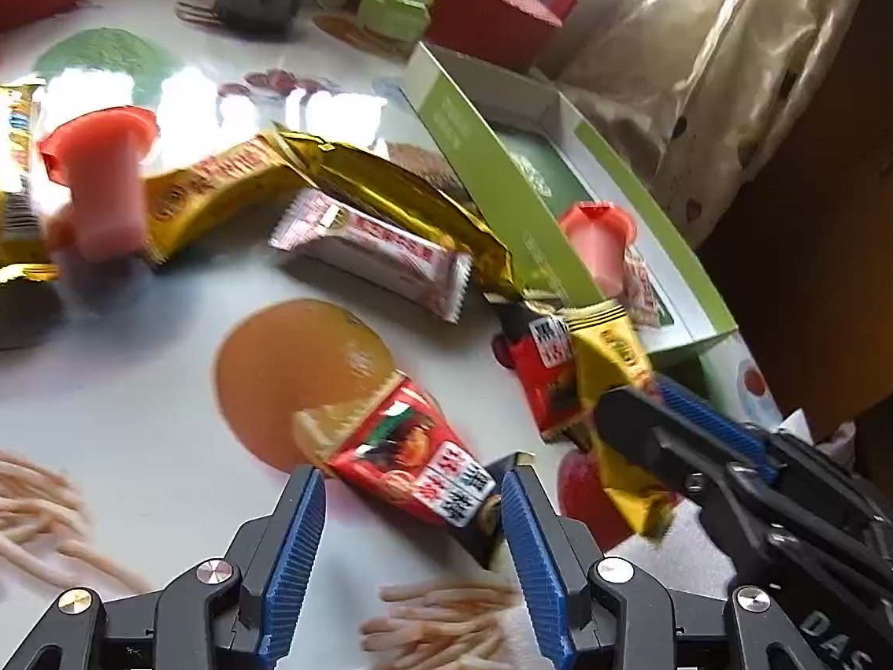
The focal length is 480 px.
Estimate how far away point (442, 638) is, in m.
0.13
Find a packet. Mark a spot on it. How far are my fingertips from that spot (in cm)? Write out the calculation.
Where the fingertips would meet: pixel (407, 481), depth ≈ 13.1 cm
Packet: pixel (318, 226), depth ≈ 17.5 cm
Ahead = object depth - fingertip depth = 17.5 - 13.1 = 4.4 cm
Right of the fingertips ≈ -3.3 cm
Down from the fingertips ≈ -8.3 cm
Distance = √(ahead² + right² + down²) = √(4.4² + (-3.3)² + (-8.3)²) = 10.0 cm
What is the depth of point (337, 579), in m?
0.13
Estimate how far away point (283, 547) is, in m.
0.09
